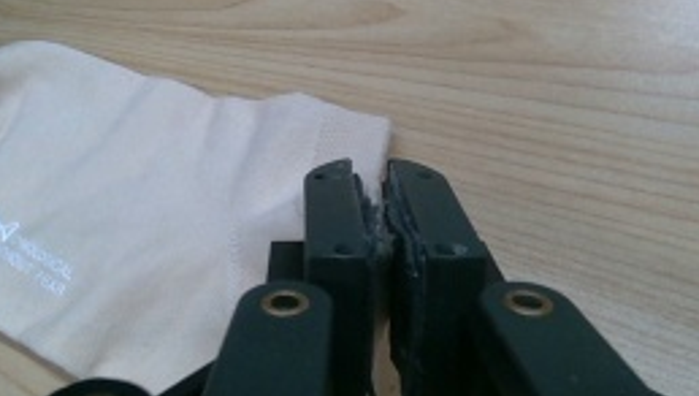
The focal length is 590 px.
Query: camera distance: the spot at pixel (646, 310) less than the sock @ (104, 207)? Return a boolean.
Result: True
